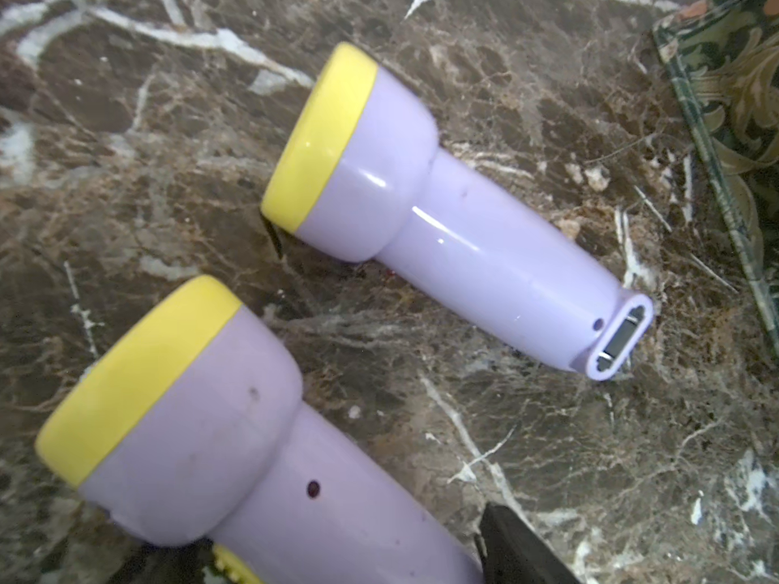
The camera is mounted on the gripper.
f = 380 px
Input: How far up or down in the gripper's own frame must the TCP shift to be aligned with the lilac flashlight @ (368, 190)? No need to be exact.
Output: up: 7 cm
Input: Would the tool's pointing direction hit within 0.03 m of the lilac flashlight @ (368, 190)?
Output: no
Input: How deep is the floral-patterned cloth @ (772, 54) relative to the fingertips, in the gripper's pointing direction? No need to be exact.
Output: about 16 cm
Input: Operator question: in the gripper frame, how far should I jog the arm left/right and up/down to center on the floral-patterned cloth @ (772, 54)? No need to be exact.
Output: right: 21 cm, up: 11 cm
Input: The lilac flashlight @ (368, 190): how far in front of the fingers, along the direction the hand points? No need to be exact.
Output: about 3 cm
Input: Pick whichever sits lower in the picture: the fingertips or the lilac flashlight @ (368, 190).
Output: the fingertips
